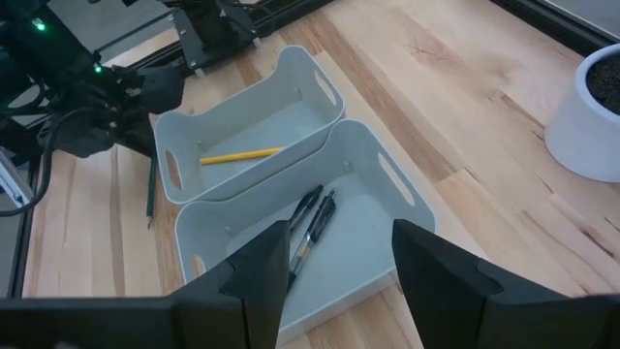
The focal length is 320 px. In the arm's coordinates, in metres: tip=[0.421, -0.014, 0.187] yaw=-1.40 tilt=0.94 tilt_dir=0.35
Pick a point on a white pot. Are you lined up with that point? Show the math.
White pot: at (582, 131)
Going straight down, the gripper lands at: (379, 317)
Gap right in the picture ≈ 0.187 m
Gap up in the picture ≈ 0.129 m
Picture right, in the arm's axes = (cos(yaw), sin(yaw)) = (cos(-1.40), sin(-1.40)) = (0.170, -0.985)
Picture up, in the arm's axes = (-sin(yaw), cos(yaw)) = (0.985, 0.170)
Move = gap right · picture right + gap up · picture up = 0.187 · (0.170, -0.985) + 0.129 · (0.985, 0.170) = (0.159, -0.162) m
Target = tip + move = (0.421, -0.014) + (0.159, -0.162) = (0.580, -0.176) m
Distance to move = √(0.159² + (-0.162)²) = 0.227 m
Lined up (within 0.02 m)? 0.227 ≥ 0.02, so no
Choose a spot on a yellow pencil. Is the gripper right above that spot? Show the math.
Yellow pencil: at (209, 161)
Going straight down, the gripper lands at: (379, 317)
Gap right in the picture ≈ -0.196 m
Gap up in the picture ≈ 0.193 m
Picture right, in the arm's axes = (cos(yaw), sin(yaw)) = (cos(-1.40), sin(-1.40)) = (0.170, -0.985)
Picture up, in the arm's axes = (-sin(yaw), cos(yaw)) = (0.985, 0.170)
Move = gap right · picture right + gap up · picture up = -0.196 · (0.170, -0.985) + 0.193 · (0.985, 0.170) = (0.157, 0.226) m
Target = tip + move = (0.421, -0.014) + (0.157, 0.226) = (0.578, 0.212) m
Distance to move = √(0.157² + 0.226²) = 0.275 m
Lined up (within 0.02 m)? 0.275 ≥ 0.02, so no
